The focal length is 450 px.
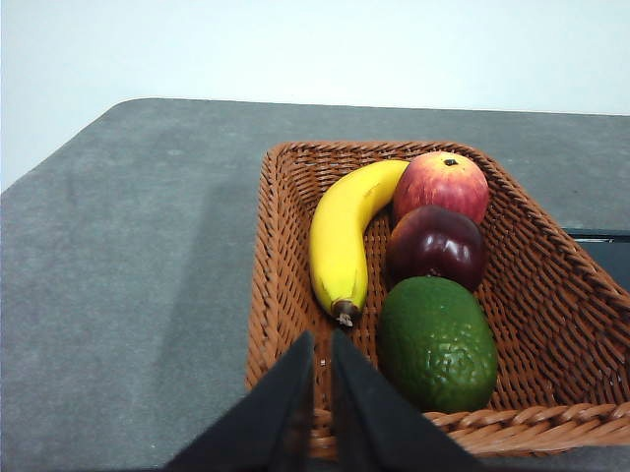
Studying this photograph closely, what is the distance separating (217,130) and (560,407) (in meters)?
0.535

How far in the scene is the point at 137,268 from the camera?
34.2 centimetres

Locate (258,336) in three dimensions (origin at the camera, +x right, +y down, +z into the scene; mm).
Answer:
(-29, 45, 201)

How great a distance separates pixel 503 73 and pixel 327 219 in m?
0.547

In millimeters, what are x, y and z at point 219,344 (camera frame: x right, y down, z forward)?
(-65, 68, 280)

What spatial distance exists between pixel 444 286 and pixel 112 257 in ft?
0.852

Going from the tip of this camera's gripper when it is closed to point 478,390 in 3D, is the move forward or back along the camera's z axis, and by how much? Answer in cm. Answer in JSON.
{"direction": "forward", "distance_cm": 7.1}

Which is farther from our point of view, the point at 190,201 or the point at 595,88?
the point at 595,88

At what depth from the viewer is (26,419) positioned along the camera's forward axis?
0.231 metres

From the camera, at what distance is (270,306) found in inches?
8.68

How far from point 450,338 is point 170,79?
64.4 centimetres

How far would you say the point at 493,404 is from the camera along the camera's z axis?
242mm

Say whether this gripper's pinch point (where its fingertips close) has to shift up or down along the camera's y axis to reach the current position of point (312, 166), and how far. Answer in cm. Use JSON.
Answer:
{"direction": "up", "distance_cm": 9.3}

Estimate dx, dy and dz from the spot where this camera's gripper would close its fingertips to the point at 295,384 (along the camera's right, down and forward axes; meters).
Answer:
(-0.006, 0.001, -0.031)

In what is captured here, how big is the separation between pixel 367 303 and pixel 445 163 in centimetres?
12.3

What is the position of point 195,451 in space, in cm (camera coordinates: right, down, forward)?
(-2.0, 3.4, 7.0)

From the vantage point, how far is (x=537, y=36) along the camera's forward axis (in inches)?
26.91

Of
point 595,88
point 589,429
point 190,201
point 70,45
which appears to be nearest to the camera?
point 589,429

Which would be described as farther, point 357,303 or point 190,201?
point 190,201

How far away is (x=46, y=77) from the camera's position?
67.8 cm

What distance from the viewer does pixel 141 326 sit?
0.291 meters

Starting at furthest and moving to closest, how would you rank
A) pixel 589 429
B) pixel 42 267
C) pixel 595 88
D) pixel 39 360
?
1. pixel 595 88
2. pixel 42 267
3. pixel 39 360
4. pixel 589 429

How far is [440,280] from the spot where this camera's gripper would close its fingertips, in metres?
0.129

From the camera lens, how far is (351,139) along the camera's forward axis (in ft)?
1.977

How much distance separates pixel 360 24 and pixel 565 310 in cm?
54.9

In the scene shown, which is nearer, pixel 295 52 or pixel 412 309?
pixel 412 309

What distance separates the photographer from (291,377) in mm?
95
